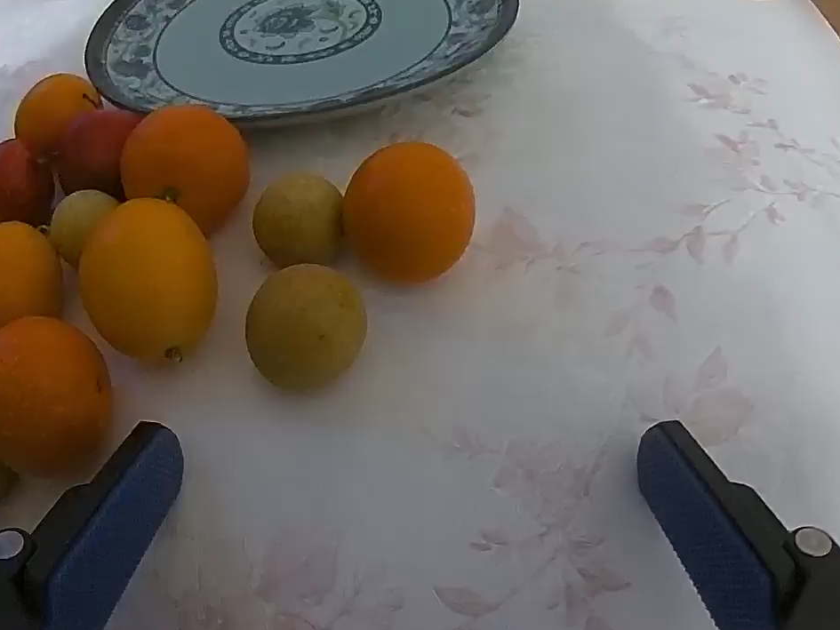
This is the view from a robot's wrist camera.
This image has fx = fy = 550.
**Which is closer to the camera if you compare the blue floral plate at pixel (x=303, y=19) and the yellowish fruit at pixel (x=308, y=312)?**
Should be the yellowish fruit.

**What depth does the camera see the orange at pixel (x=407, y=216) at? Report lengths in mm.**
Roughly 119mm from the viewpoint.

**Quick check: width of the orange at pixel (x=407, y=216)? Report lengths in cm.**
My estimate is 3.0cm.

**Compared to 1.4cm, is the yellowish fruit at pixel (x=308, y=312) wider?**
Yep.

